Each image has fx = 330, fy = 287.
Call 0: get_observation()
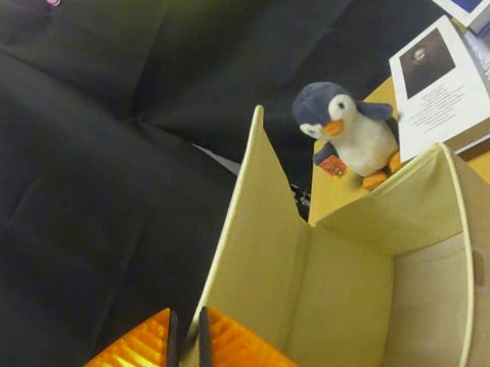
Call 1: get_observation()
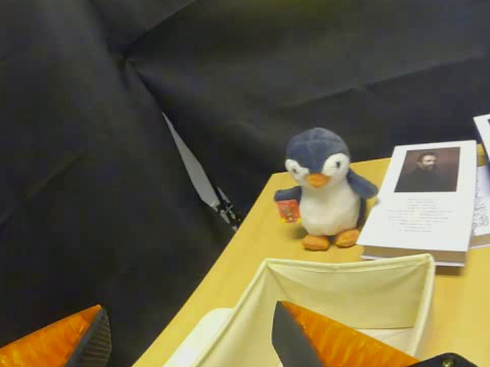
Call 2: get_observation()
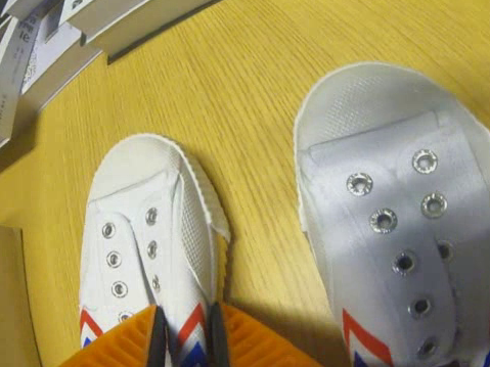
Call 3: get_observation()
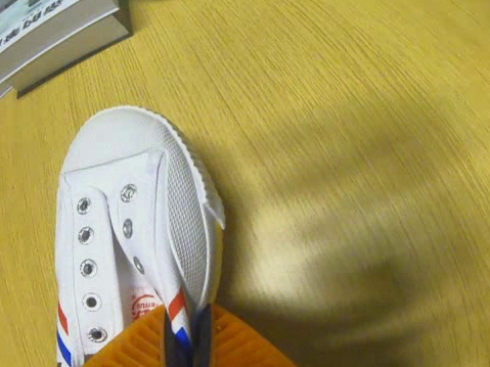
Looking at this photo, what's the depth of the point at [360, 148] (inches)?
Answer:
8.5 inches
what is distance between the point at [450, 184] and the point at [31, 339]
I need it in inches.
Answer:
14.4 inches
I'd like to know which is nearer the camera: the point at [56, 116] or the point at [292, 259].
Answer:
The point at [292, 259]
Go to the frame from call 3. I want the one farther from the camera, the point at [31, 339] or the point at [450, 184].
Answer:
The point at [31, 339]
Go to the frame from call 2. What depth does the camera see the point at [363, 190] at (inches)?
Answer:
4.8 inches
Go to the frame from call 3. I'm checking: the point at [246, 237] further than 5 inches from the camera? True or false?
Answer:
True
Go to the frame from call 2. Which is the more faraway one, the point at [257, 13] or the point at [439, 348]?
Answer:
The point at [257, 13]
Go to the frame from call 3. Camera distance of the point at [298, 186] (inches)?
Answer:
8.6 inches
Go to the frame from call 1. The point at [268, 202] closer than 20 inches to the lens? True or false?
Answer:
False
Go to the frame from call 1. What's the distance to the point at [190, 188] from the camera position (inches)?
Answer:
42.5 inches
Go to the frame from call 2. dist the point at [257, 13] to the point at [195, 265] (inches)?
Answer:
8.4 inches
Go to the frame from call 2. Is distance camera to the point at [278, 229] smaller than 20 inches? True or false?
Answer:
True
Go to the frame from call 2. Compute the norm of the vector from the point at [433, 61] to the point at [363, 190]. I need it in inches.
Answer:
4.6 inches
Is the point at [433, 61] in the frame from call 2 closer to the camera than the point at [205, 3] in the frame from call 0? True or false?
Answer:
True
